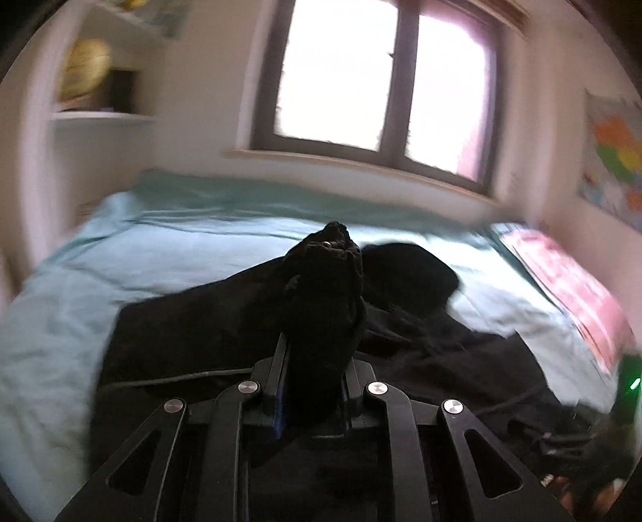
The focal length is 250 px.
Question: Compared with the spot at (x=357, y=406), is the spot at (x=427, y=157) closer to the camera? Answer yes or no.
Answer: No

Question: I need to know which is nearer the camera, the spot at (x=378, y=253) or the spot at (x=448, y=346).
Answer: The spot at (x=448, y=346)

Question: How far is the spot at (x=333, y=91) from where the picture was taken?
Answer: 0.814 m

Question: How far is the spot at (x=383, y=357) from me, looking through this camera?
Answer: 0.331 m

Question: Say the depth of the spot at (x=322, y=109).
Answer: 0.851 m

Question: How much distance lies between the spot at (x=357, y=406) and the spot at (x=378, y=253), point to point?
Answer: 0.413 m

